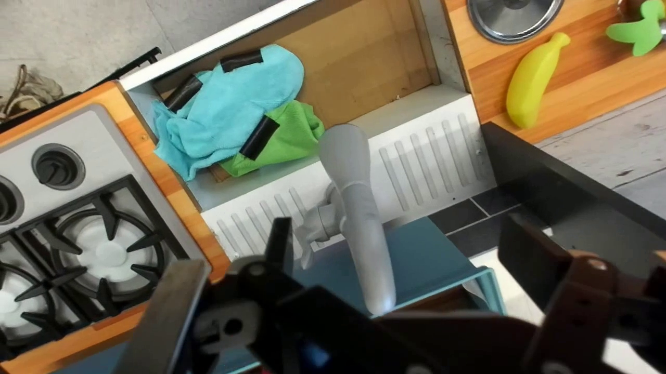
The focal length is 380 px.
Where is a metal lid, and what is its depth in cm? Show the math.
Position in the image: (507, 19)
Edge pixels: (472, 22), (550, 22)
Span in the image = 550 - 472 = 78 px
Physical span ≈ 7.6 cm
Distance from the camera = focal length · physical span / span in the image = 380 · 7.6 / 78 = 37.0 cm
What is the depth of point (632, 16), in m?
0.36
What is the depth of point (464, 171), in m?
0.43
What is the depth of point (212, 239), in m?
0.45
